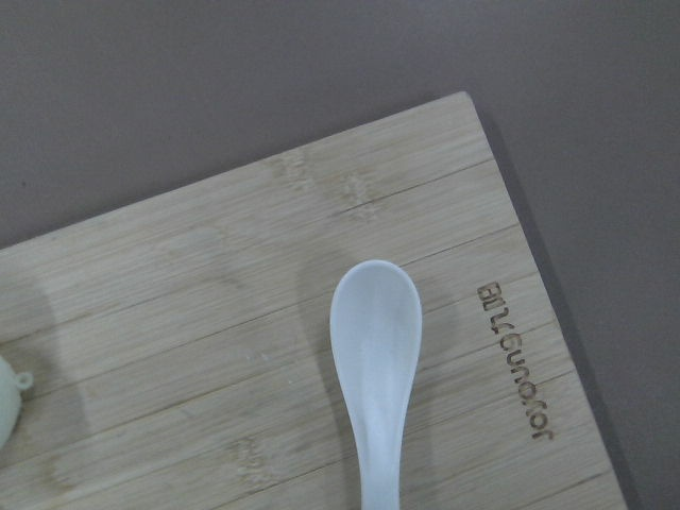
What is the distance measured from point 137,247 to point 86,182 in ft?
0.145

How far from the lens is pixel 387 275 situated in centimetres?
19.2

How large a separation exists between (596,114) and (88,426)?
267 mm

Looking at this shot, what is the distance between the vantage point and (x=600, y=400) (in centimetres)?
22.9

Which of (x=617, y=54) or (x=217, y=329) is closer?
(x=217, y=329)

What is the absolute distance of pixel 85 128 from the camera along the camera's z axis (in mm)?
225

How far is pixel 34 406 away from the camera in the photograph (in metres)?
0.199

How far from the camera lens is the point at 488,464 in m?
0.209

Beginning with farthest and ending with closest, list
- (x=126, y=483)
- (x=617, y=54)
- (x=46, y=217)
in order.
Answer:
(x=617, y=54)
(x=46, y=217)
(x=126, y=483)

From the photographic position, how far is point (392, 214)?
0.215m

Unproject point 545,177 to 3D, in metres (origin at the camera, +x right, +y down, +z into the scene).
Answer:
(0.097, -0.038, 0.234)

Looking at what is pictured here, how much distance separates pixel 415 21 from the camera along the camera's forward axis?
0.237m

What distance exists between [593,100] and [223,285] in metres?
0.195

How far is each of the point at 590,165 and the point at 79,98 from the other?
0.790 ft

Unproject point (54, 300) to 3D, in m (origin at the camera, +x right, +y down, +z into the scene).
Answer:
(-0.118, 0.017, 0.204)

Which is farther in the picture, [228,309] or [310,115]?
[310,115]

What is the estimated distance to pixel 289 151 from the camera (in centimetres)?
21.5

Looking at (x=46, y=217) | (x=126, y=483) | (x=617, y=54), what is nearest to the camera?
(x=126, y=483)

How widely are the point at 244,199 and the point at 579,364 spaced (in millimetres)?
170

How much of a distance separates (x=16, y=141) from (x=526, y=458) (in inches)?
10.40

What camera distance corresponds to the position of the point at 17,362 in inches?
7.88

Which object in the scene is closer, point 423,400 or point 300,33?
point 423,400

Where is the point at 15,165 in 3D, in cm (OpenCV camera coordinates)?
(-14.6, -4.2, 22.1)
